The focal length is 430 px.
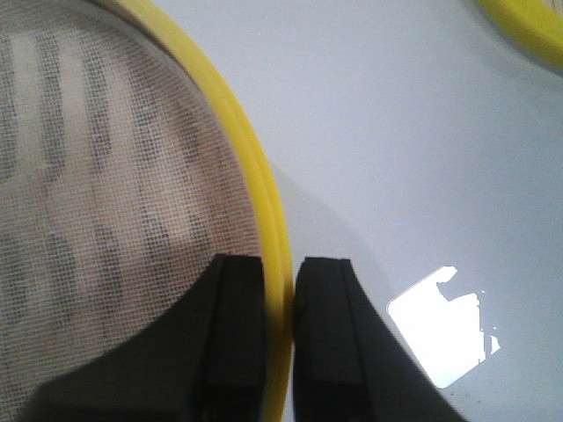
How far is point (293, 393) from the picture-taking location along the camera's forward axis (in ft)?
0.269

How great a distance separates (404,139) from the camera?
0.257 m

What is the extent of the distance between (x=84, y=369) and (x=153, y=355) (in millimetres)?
11

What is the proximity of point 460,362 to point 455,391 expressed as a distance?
15 millimetres

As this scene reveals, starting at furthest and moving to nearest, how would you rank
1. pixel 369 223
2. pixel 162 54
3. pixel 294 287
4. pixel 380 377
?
pixel 369 223 > pixel 162 54 > pixel 294 287 > pixel 380 377

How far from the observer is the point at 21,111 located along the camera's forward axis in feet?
0.532

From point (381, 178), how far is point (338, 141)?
33mm

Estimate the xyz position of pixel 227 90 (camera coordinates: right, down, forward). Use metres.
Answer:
(-0.014, -0.026, 0.112)

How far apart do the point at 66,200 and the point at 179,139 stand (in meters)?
0.049

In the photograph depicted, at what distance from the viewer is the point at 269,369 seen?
9.8 cm

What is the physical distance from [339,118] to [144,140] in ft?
0.435

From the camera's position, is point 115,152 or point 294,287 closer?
point 294,287

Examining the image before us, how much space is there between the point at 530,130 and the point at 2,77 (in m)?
0.273

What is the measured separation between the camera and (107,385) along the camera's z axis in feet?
0.208

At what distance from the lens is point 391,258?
24.6 cm

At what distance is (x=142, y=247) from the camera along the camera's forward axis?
15.7cm

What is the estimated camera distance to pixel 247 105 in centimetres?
25.5

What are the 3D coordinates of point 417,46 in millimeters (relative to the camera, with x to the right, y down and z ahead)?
(83, -89, 267)

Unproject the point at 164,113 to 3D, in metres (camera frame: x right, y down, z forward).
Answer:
(-0.042, -0.028, 0.156)

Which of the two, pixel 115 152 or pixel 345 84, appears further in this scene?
pixel 345 84

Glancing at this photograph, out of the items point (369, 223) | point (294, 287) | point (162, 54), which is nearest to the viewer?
point (294, 287)

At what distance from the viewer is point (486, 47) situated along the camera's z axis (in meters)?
0.269

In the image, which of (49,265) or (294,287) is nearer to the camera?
(294,287)
